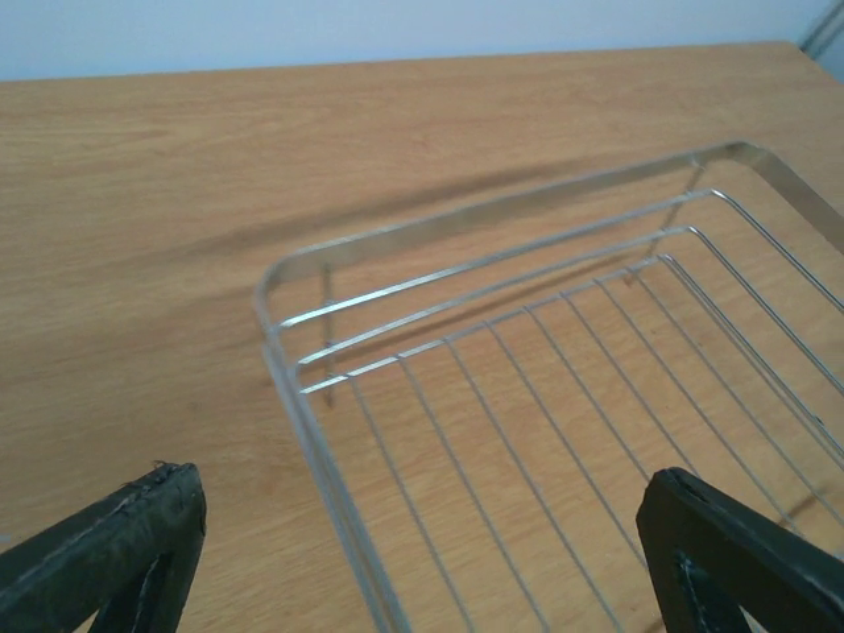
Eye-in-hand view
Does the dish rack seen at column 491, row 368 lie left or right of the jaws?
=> Right
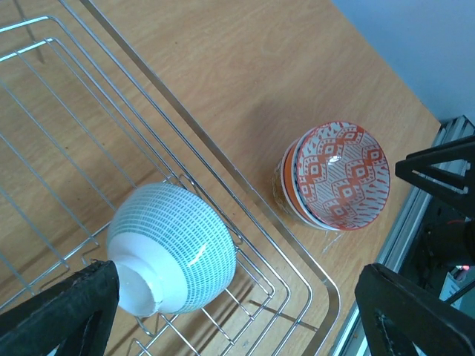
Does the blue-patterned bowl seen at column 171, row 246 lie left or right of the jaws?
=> Left
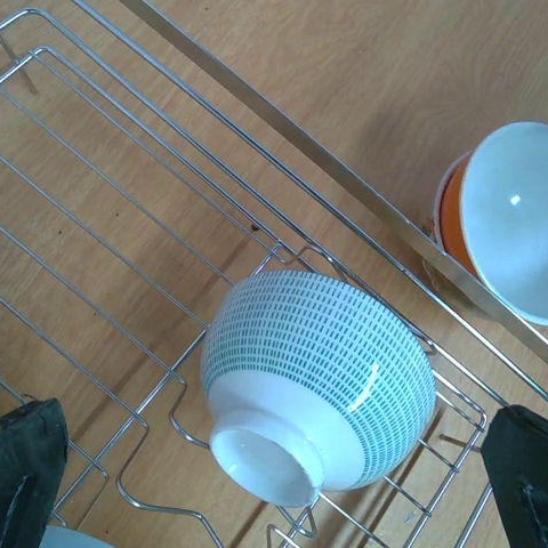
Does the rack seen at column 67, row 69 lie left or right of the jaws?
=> Left
